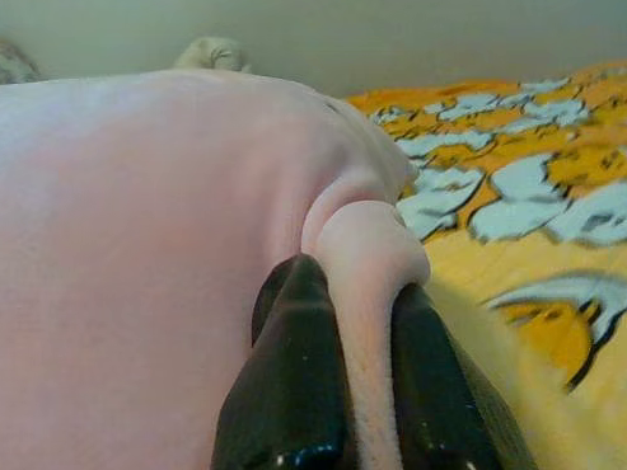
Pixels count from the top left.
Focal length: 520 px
<question>From the camera, how far is point (1, 443)?
a. 4.6 centimetres b. 7.9 centimetres c. 2.7 centimetres</question>
<answer>b.</answer>
<question>Is the distance from the camera to point (321, 299) smaller than the distance from the camera to point (580, 92)?
a. Yes b. No</question>
<answer>a.</answer>
<question>what is distance of point (354, 412) to the camera
a. 6.0 centimetres b. 10.1 centimetres c. 2.2 centimetres d. 3.6 centimetres</question>
<answer>a.</answer>
<question>For this image, is point (349, 339) less than 10 centimetres away from the camera?
a. Yes b. No</question>
<answer>a.</answer>
